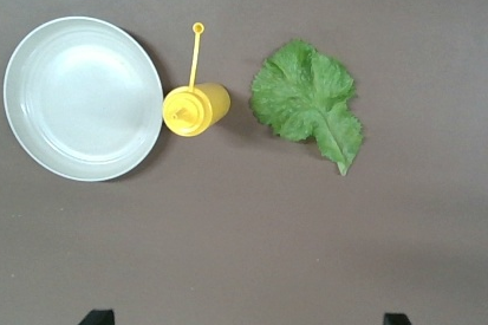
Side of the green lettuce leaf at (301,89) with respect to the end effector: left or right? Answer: right
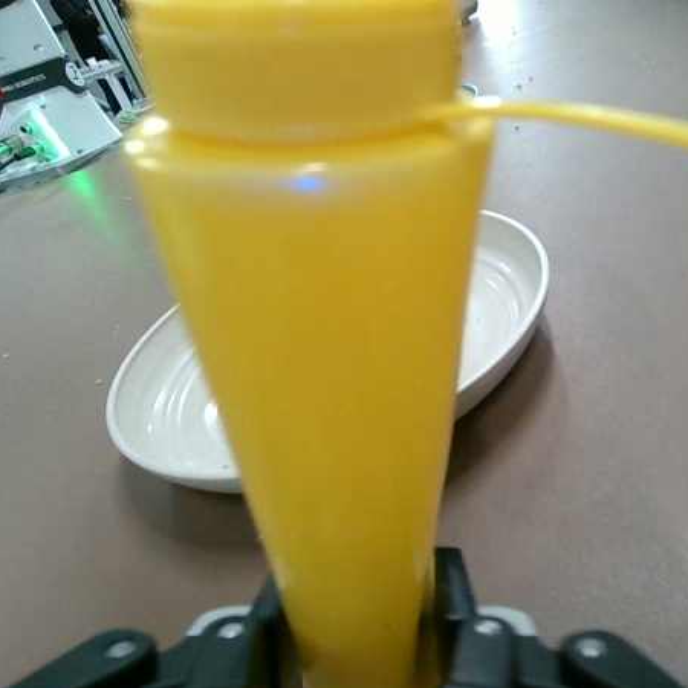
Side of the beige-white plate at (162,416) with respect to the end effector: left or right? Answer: left
